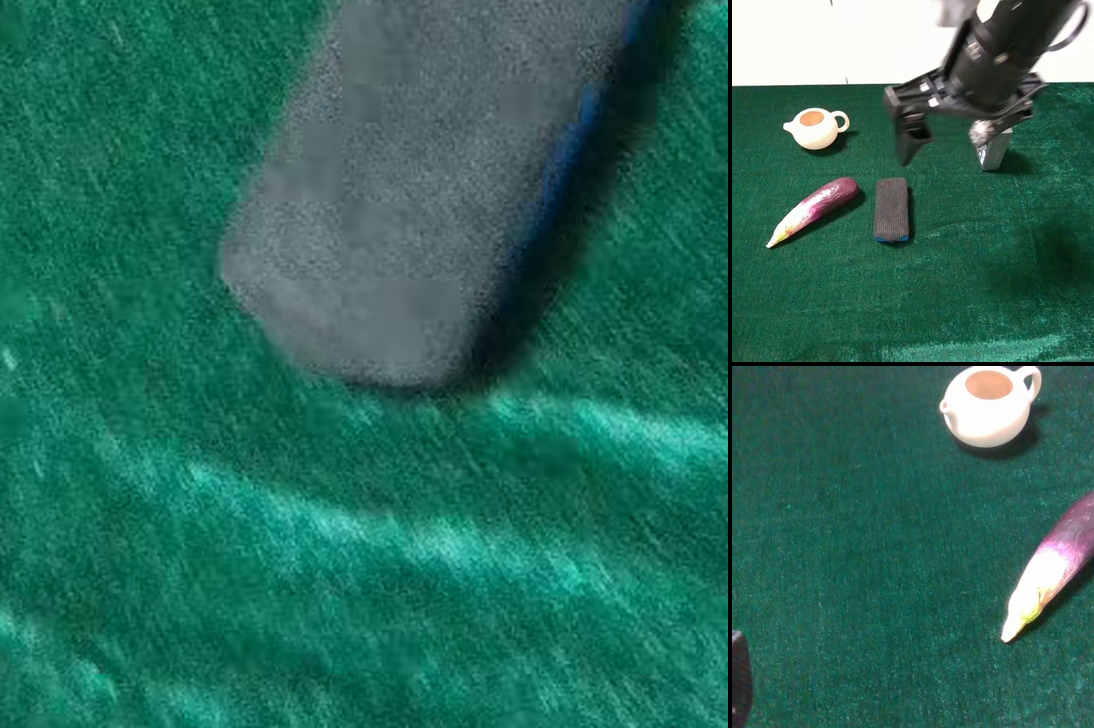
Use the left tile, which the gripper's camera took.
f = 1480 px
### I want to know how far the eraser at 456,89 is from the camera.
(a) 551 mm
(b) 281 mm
(b)

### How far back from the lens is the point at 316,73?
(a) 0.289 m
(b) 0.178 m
(a)

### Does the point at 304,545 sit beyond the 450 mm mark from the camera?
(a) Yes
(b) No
(b)

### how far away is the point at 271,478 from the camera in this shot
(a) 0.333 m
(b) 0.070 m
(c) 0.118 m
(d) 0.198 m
(a)

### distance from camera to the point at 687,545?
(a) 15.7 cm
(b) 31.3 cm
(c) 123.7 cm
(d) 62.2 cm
(b)

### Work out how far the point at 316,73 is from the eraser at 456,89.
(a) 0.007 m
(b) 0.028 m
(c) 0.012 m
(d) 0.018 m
(b)

